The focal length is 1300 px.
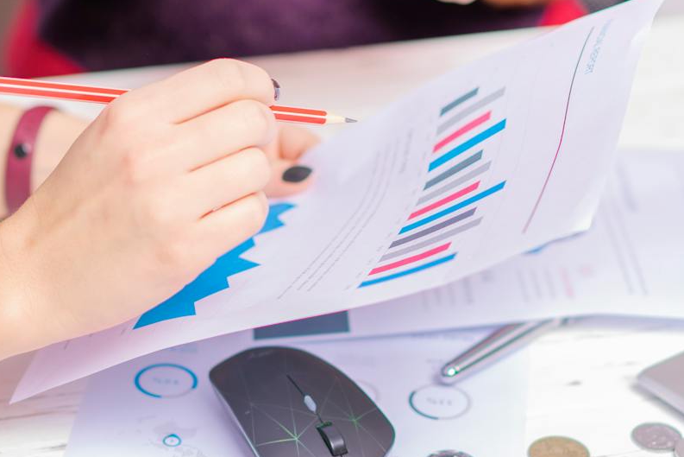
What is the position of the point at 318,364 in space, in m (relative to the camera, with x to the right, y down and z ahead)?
(-0.01, 0.07, 0.68)

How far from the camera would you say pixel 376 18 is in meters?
1.24

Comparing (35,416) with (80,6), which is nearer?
(35,416)

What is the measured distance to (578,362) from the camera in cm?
72

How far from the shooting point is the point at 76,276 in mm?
585

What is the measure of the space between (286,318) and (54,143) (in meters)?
0.31

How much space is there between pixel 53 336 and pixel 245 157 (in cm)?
12

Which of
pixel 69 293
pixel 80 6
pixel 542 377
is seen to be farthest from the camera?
pixel 80 6

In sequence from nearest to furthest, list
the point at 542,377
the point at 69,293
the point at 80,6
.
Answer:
the point at 69,293 < the point at 542,377 < the point at 80,6

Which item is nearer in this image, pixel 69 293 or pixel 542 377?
pixel 69 293

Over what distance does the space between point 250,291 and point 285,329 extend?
0.11 m

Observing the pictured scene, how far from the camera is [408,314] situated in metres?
0.75

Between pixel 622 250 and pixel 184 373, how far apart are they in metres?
0.28

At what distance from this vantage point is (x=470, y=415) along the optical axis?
67 centimetres

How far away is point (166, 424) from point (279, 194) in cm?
19

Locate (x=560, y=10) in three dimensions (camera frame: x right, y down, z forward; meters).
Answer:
(0.21, -0.21, 1.27)

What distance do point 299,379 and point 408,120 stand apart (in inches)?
6.5

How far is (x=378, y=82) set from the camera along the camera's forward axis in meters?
1.03

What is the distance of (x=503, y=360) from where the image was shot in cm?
72

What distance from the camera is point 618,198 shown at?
33.8 inches

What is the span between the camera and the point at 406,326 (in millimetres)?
736

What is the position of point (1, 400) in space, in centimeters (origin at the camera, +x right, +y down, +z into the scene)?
(-18, 9, 69)
